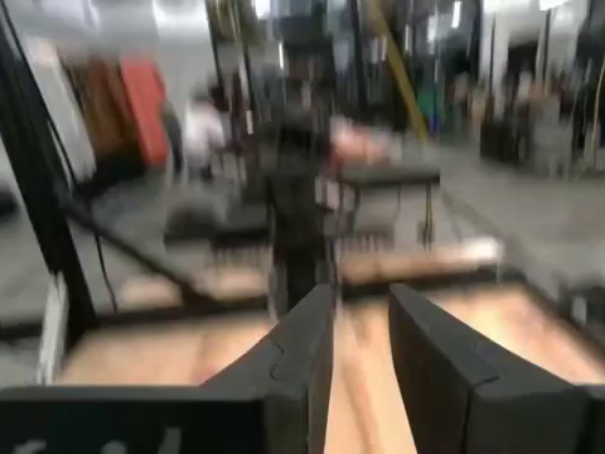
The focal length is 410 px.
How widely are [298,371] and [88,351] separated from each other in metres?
0.703

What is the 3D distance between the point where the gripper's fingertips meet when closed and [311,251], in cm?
53.0

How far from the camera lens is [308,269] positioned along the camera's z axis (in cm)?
65.8

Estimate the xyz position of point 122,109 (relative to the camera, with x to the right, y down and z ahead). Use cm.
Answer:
(-171.6, -113.0, 401.6)

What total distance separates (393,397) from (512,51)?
473.1 cm

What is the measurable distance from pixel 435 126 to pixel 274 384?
523.1 cm

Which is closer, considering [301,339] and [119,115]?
[301,339]

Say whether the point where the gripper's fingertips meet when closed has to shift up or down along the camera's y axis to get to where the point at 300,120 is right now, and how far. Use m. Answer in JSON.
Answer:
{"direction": "up", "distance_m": 0.151}

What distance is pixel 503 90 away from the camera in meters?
4.205

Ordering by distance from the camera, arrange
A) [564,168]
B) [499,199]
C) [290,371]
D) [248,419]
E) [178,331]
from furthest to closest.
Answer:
[564,168] → [499,199] → [178,331] → [290,371] → [248,419]

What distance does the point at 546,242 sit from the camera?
2.546 meters

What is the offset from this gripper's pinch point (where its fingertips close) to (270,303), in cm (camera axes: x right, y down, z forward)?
(-7.1, 11.0, 59.0)

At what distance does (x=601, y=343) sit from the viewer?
0.492m

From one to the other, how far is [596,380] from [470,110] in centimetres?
468.1

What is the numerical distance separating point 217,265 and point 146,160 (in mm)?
3723

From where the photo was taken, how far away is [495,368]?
0.061 meters

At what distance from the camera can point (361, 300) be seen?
26.70 inches

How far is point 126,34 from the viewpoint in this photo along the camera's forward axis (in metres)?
4.188

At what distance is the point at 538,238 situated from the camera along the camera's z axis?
103.02 inches

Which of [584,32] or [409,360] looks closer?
[409,360]

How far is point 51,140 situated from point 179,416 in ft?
2.231

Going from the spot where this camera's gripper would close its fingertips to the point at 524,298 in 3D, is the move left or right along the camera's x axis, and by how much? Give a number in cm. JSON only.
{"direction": "right", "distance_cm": 34.0}

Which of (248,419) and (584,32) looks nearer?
(248,419)

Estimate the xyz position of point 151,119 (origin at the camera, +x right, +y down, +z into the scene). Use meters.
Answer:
(-1.499, -1.078, 4.177)

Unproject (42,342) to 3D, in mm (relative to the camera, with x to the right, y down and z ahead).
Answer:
(-382, 170, 620)

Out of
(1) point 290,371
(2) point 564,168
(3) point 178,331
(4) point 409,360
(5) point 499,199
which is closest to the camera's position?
(1) point 290,371

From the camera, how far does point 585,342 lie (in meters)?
0.512
